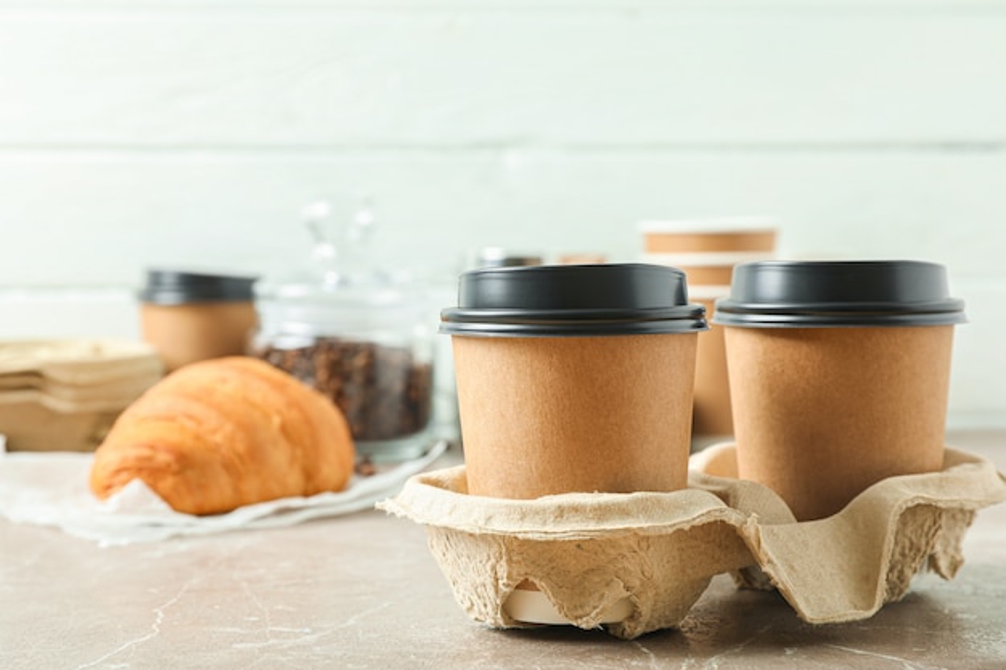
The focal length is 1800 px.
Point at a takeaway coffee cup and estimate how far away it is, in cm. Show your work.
Pixel: (576, 376)
Endpoints: (457, 383), (691, 373)
Span in the image = √((691 - 457)² + (383 - 373)²) = 234 px
Real span ≈ 7.3 cm
Distance = focal length × real span / span in the image = 1800 × 7.3 / 234 = 56.2 cm
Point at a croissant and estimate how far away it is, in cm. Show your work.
Pixel: (225, 437)
Endpoints: (97, 450), (347, 431)
Span in the image = √((347 - 97)² + (450 - 431)²) = 251 px
Real span ≈ 11.1 cm
Distance = focal length × real span / span in the image = 1800 × 11.1 / 251 = 79.6 cm
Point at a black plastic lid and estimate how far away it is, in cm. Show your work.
Pixel: (572, 302)
Endpoints: (441, 312), (701, 306)
Span in the image = √((701 - 441)² + (312 - 306)²) = 260 px
Real span ≈ 8.1 cm
Distance = focal length × real span / span in the image = 1800 × 8.1 / 260 = 56.1 cm
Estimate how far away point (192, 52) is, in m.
1.073
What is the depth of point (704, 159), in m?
1.085
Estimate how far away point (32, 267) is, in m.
1.087
